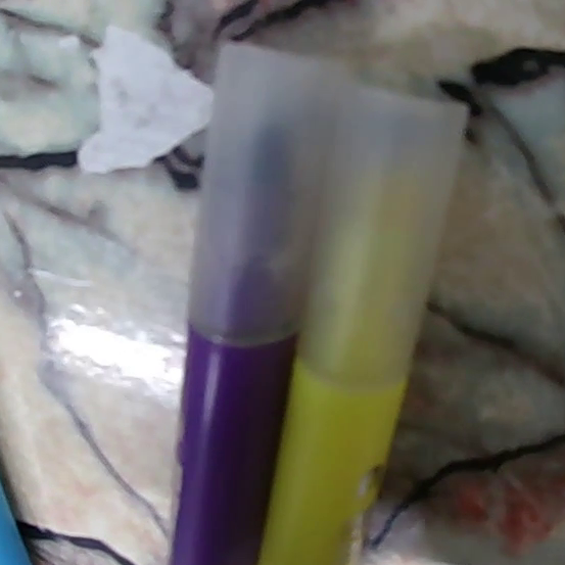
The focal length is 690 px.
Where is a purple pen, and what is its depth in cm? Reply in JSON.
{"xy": [230, 453], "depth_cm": 8.9}
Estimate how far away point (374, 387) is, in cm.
8.4
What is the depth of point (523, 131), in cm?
8.3
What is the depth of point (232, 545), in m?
0.092
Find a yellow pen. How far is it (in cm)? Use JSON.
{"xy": [334, 473], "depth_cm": 8.6}
